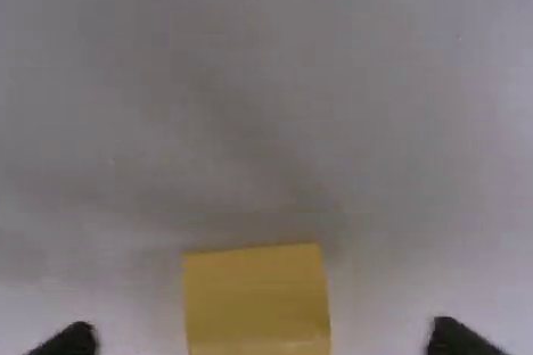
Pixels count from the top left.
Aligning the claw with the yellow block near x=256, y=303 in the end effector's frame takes 0.2 centimetres to the left and 0.8 centimetres up.
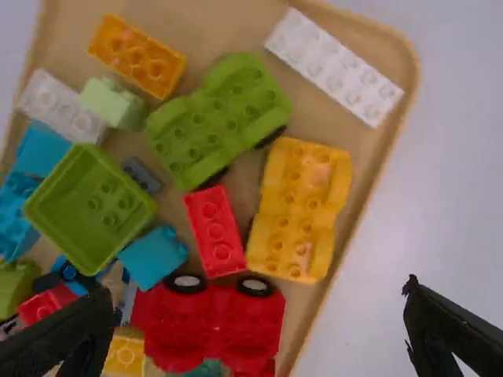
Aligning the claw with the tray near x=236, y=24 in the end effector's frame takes 1.6 centimetres to the left and 8.4 centimetres up.
